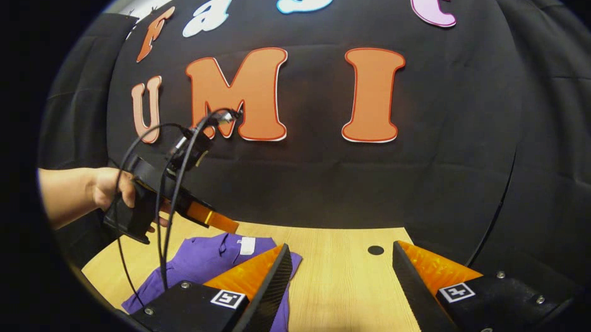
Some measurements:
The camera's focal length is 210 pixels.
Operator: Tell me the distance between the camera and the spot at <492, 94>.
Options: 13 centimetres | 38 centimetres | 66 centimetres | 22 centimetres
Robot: 38 centimetres
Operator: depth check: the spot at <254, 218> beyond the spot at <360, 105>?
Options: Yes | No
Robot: Yes
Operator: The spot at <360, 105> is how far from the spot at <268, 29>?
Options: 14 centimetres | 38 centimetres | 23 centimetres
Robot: 38 centimetres
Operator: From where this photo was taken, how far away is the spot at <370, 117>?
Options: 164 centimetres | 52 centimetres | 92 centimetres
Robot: 52 centimetres
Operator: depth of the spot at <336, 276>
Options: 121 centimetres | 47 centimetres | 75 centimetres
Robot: 47 centimetres
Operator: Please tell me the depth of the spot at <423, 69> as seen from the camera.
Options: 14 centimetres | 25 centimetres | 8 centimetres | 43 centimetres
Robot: 43 centimetres
